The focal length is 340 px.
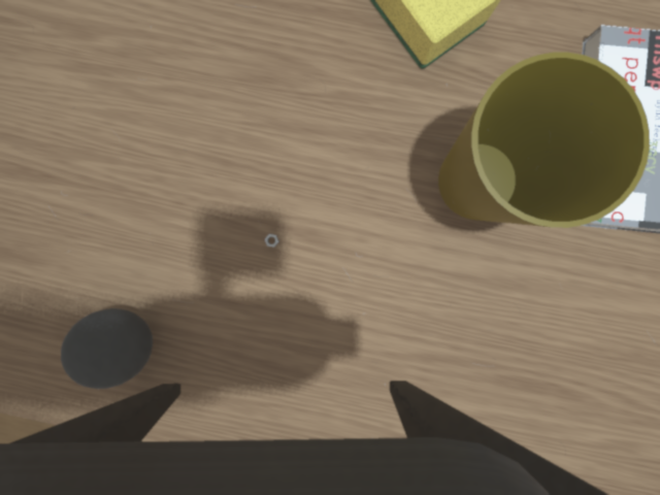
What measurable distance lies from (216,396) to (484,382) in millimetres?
218

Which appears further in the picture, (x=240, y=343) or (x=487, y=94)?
(x=240, y=343)

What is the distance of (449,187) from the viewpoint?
9.48 inches

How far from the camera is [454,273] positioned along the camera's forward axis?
274 millimetres

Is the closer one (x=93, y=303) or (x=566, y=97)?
(x=566, y=97)

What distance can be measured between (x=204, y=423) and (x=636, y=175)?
33.2cm

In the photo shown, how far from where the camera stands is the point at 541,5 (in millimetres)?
276

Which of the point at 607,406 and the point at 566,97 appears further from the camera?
the point at 607,406

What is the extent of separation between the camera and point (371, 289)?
0.903ft

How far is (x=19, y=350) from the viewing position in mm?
279

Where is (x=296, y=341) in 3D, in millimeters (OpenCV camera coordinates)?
(-27, 77, 276)

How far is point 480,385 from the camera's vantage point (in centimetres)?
27.3

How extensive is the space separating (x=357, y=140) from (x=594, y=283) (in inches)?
8.81

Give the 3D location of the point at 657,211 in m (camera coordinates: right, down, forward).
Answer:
(0.245, -0.027, 0.252)

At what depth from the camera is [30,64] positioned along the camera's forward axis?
28.2cm

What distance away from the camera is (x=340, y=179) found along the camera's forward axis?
0.908ft

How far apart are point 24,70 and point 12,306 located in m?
0.197
